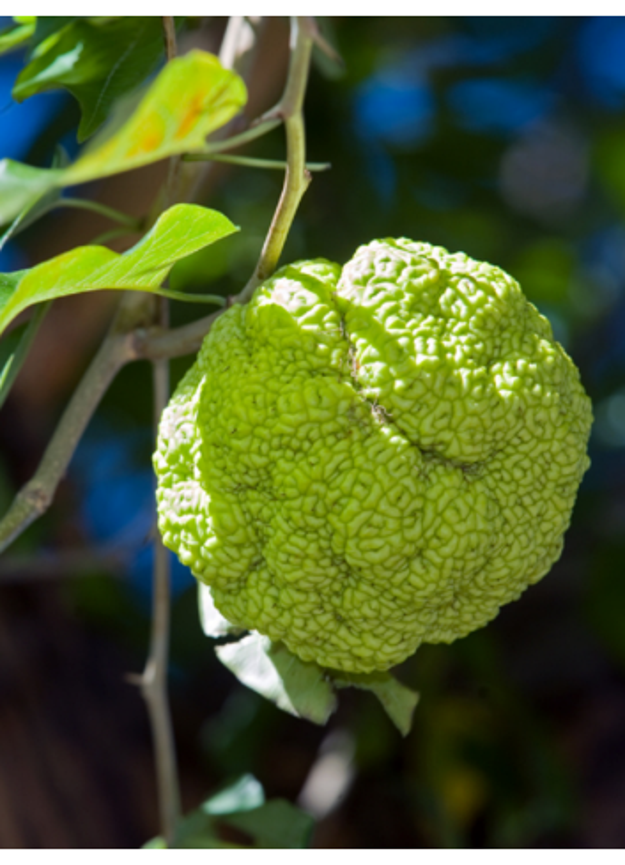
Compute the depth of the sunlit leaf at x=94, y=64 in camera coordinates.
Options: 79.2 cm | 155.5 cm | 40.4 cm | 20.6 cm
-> 40.4 cm
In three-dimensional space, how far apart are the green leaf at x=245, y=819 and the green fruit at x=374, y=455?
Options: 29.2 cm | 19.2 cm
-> 19.2 cm
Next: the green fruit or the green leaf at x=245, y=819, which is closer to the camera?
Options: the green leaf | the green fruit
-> the green fruit
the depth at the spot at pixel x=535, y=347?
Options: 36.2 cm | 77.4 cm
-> 36.2 cm
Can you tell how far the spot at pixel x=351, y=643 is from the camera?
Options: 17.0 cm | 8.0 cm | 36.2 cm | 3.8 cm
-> 36.2 cm
